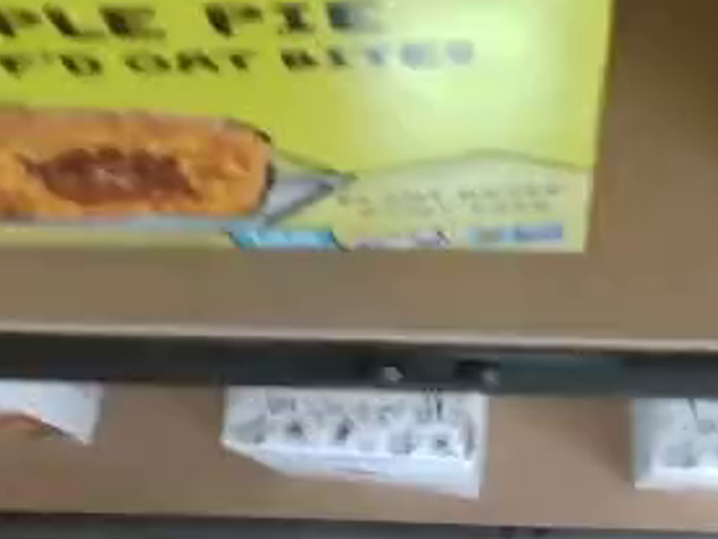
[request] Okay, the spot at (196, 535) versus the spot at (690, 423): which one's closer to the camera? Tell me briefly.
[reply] That would be the spot at (690, 423).
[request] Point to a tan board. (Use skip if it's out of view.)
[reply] (693, 246)
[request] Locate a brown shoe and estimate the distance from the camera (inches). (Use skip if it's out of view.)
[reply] skip
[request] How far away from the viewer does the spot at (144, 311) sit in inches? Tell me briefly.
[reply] Approximately 11.8 inches.
